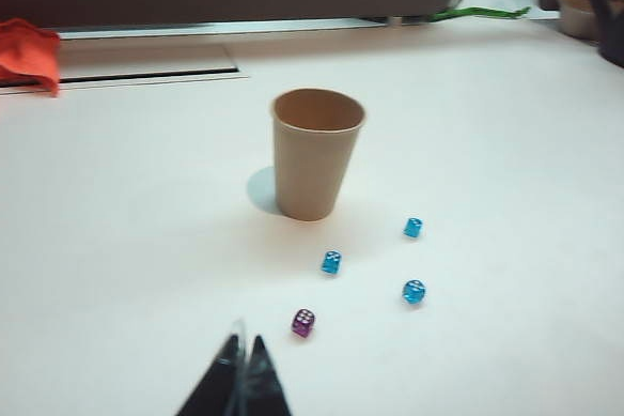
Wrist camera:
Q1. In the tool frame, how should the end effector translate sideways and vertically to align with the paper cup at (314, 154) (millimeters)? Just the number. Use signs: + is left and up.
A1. -24, -92

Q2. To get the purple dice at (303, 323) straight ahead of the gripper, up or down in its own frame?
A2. down

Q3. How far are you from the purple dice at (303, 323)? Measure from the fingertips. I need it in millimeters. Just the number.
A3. 225

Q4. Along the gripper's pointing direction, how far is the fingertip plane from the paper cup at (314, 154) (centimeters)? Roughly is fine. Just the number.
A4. 25

